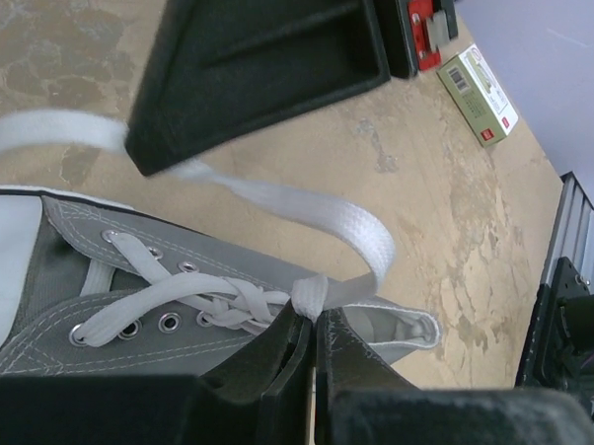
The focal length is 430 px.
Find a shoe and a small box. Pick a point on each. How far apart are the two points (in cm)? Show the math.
Shoe: at (69, 286), depth ≈ 16.9 cm
Small box: at (467, 76), depth ≈ 49.0 cm
Offset across the image ≈ 32.7 cm
Depth offset = 49.0 − 16.9 = 32.1 cm
Total distance = √(offset across the image² + depth offset²) = √(32.7² + 32.1²) = 45.8 cm
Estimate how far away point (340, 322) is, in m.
0.111
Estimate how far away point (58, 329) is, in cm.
15.7
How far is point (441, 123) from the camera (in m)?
0.478
